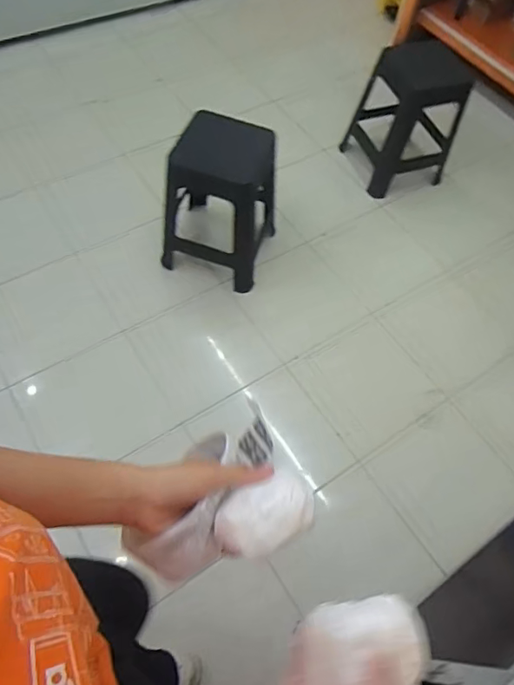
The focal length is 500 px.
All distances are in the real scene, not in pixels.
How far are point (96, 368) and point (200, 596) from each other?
0.779 meters

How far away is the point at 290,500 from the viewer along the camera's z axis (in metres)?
0.417

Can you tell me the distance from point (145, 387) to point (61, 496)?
128.0 cm

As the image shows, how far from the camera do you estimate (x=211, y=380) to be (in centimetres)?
169.8

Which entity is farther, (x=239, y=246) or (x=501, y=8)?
(x=501, y=8)

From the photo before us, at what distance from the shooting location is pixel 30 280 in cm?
179.5

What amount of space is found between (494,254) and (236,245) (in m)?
1.024

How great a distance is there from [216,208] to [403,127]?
2.565 ft

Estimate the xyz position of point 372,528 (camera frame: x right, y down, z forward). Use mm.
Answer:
(323, 519, 1383)

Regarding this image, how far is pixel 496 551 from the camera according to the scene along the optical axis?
4.131ft

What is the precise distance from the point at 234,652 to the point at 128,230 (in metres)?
1.449

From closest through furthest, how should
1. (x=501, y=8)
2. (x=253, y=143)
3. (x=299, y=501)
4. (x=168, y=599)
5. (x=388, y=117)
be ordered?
(x=299, y=501) < (x=168, y=599) < (x=253, y=143) < (x=388, y=117) < (x=501, y=8)

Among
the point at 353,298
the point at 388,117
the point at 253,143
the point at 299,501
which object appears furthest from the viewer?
the point at 388,117

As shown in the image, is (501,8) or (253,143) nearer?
(253,143)

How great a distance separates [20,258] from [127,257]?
1.313ft

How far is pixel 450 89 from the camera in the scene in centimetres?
177.1

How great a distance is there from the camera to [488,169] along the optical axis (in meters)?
2.094

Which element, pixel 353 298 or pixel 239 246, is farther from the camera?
pixel 353 298

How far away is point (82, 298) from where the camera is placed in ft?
5.965

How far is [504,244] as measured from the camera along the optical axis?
1936 mm

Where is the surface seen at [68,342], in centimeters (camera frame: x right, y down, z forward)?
(-63.5, 0.1, 166.8)

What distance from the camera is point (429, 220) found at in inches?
77.54

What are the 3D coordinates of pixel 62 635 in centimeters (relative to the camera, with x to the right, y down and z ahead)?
(-11.2, 16.8, 28.5)
